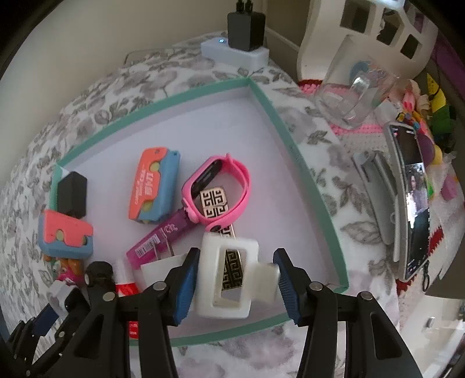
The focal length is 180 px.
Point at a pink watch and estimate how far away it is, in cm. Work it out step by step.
Location: (217, 164)
Endpoints: (190, 220), (245, 166)
Span in the image = sqrt((245 - 190)^2 + (220 - 166)^2) = 77 px
Actual span: about 6.1 cm
Depth = focal length * actual span / span in the image = 180 * 6.1 / 77 = 14.3 cm
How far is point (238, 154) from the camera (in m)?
0.17
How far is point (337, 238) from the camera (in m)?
0.12
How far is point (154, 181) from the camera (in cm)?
14.2
